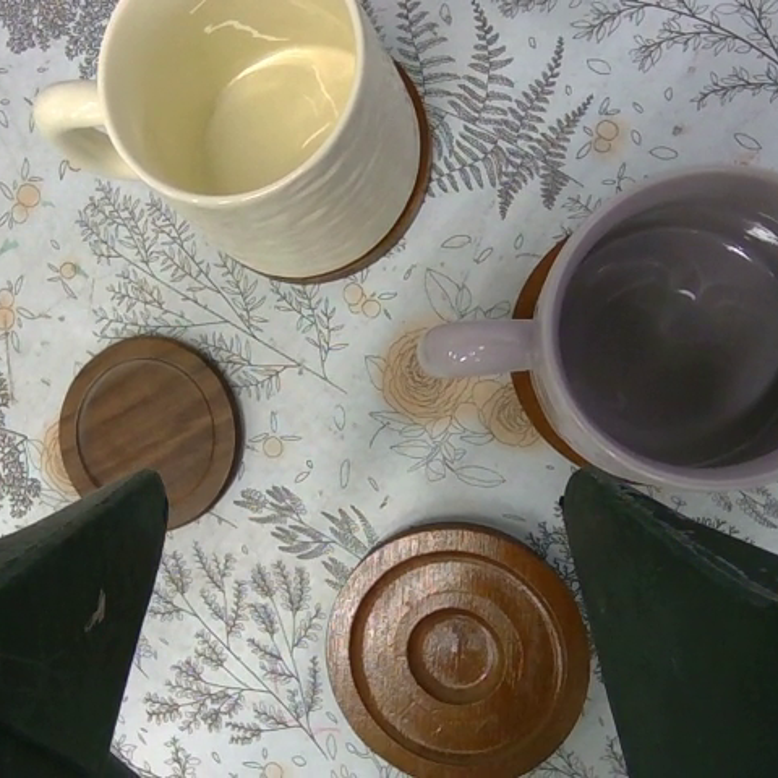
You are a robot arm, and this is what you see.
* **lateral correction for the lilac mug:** 130 mm to the right
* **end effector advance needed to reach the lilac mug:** 107 mm
